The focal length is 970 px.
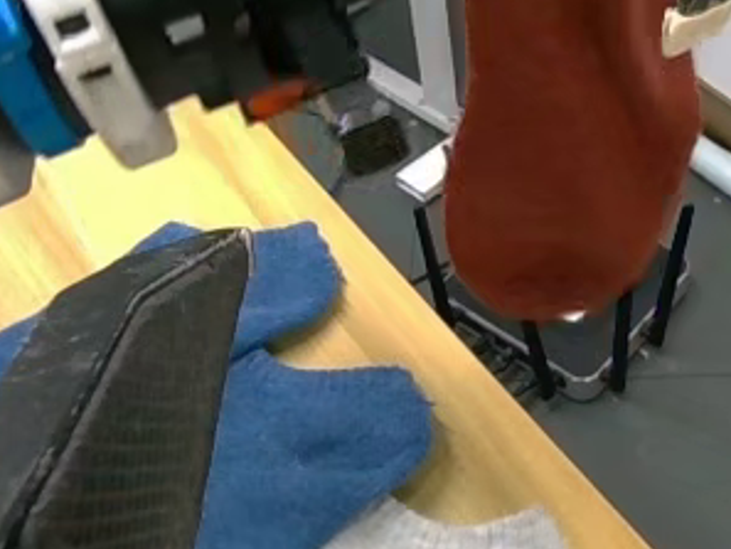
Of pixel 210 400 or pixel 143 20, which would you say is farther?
pixel 143 20

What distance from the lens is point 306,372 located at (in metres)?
0.367

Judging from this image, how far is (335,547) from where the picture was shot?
0.323 m

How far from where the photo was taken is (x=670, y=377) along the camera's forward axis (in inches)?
41.75

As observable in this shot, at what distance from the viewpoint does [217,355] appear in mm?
98

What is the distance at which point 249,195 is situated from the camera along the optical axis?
45.4 centimetres

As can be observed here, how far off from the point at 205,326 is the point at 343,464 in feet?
0.822

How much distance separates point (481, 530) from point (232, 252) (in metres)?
0.231

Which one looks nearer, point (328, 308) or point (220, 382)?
point (220, 382)

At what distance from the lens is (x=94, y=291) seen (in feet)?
0.278

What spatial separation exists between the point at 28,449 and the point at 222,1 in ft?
0.408

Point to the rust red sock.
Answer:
[564, 144]

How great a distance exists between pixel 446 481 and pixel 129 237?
0.625ft

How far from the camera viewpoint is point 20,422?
0.233ft

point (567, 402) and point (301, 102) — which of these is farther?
point (567, 402)

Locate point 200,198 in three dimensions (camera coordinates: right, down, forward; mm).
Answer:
(-75, -36, 457)

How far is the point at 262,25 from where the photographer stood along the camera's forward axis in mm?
182

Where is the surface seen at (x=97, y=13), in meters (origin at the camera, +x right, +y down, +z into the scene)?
(-0.046, -0.045, 0.170)
